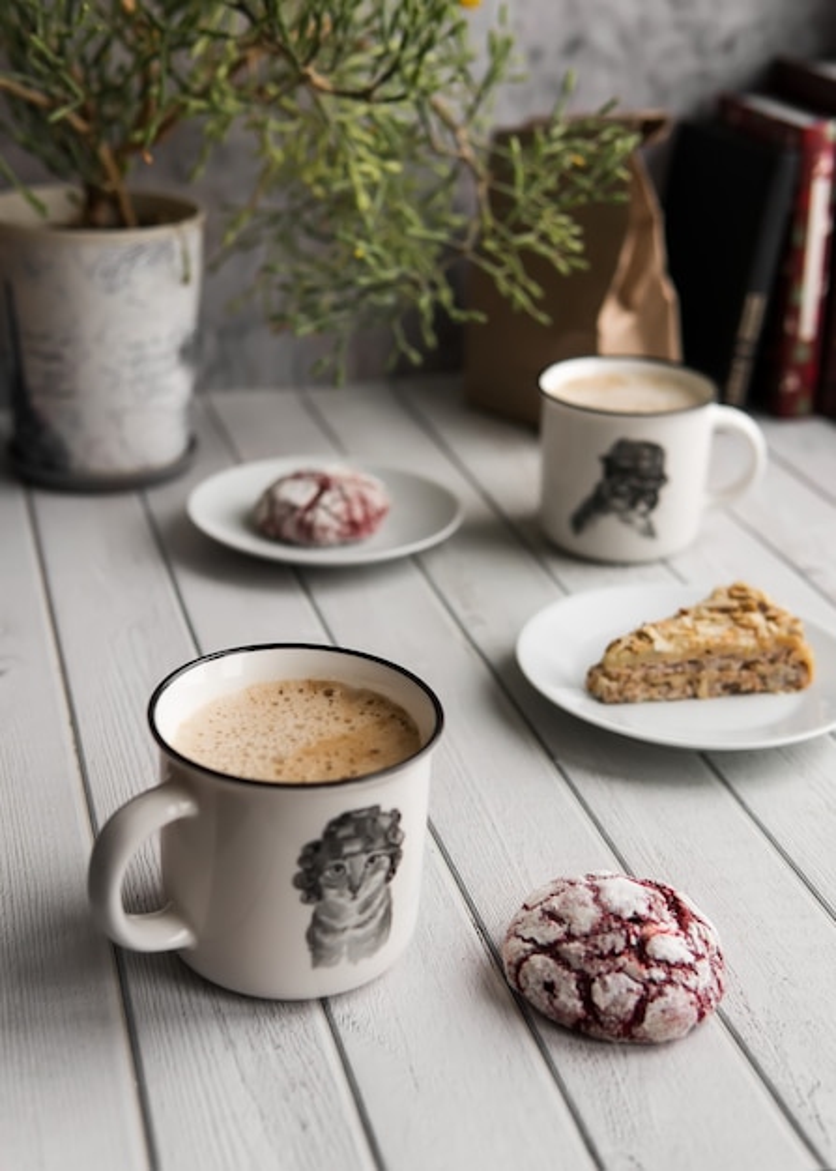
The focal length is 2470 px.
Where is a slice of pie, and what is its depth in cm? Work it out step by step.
Location: (707, 651)
Endpoints: (588, 674), (803, 635)
Size in pixels = √((803 - 588)² + (674 - 635)²) = 219 px
True size ≈ 8.7 cm
Depth = focal length · true size / size in pixels = 2470 · 8.7 / 219 = 98.1 cm
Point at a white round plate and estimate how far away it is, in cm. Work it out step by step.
Location: (389, 541)
Endpoints: (186, 507), (461, 519)
Size in pixels = √((461 - 186)² + (519 - 507)²) = 275 px
True size ≈ 12.7 cm
Depth = focal length · true size / size in pixels = 2470 · 12.7 / 275 = 114.1 cm
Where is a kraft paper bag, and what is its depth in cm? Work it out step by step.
Location: (580, 300)
Endpoints: (479, 404), (666, 120)
Size in pixels = √((666 - 479)² + (404 - 120)²) = 340 px
True size ≈ 17.4 cm
Depth = focal length · true size / size in pixels = 2470 · 17.4 / 340 = 126.4 cm
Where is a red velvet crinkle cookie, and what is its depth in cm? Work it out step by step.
Location: (616, 958)
Endpoints: (507, 932), (724, 983)
Size in pixels = √((724 - 507)² + (983 - 932)²) = 223 px
True size ≈ 7.4 cm
Depth = focal length · true size / size in pixels = 2470 · 7.4 / 223 = 82.0 cm
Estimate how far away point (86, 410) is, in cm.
117.3
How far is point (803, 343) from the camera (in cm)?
132.1
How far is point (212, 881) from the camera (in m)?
0.807
